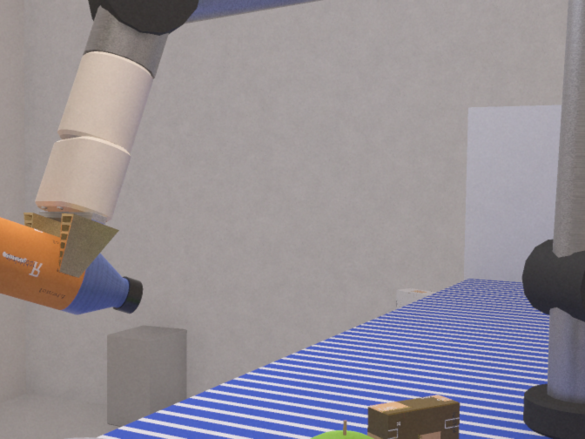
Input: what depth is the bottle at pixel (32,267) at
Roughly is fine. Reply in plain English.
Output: From the look of it, the bottle at pixel (32,267) is 25 inches from the camera.
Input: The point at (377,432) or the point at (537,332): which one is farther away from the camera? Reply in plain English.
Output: Depth comparison of the point at (377,432) and the point at (537,332): the farther is the point at (537,332).
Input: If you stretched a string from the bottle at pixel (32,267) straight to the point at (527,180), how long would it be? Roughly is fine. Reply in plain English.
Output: The bottle at pixel (32,267) and the point at (527,180) are 62 inches apart.
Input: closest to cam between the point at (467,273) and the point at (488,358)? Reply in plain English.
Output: Of the point at (467,273) and the point at (488,358), the camera is closer to the point at (488,358).
